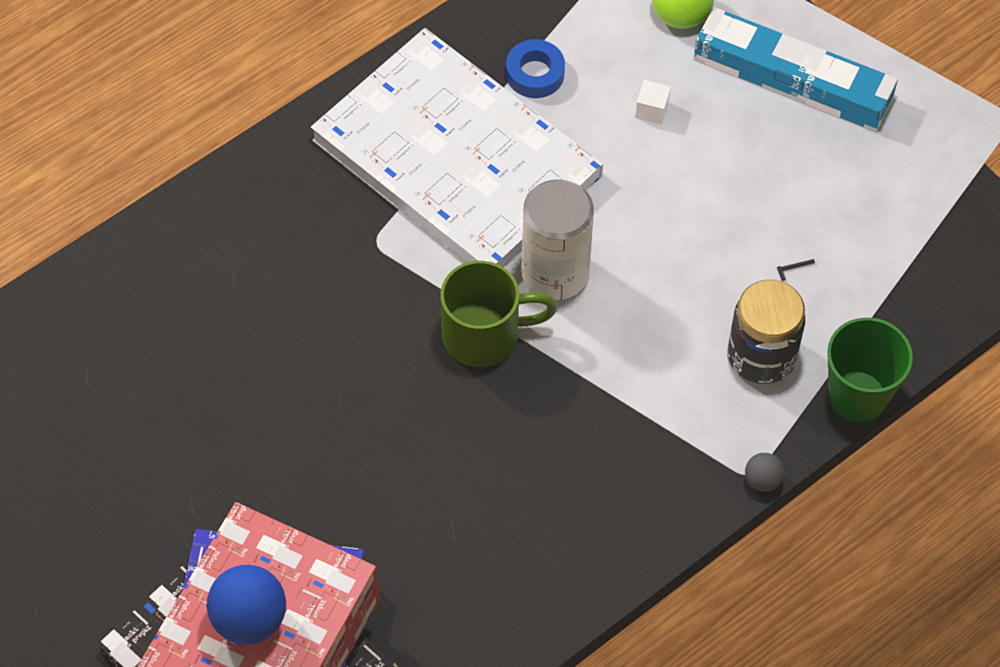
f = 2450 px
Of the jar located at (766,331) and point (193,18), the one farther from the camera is point (193,18).
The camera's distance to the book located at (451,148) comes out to 2.4 metres.
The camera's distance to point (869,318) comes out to 2.3 metres.
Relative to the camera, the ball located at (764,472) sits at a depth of 2.2 metres.
